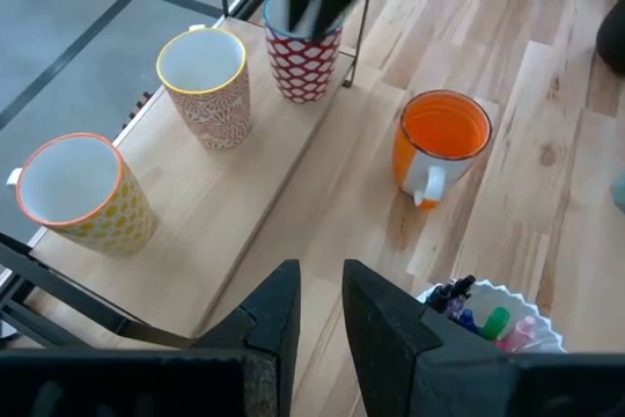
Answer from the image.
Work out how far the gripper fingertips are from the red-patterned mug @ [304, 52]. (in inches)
12.6 in
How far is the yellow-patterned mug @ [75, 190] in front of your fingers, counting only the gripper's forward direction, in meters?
0.210 m
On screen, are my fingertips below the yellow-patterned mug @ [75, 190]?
yes
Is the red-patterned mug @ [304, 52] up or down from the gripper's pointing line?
up
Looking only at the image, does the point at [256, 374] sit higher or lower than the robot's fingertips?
lower
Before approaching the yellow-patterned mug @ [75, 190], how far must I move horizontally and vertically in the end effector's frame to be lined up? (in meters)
0.197 m to the left, 0.037 m down
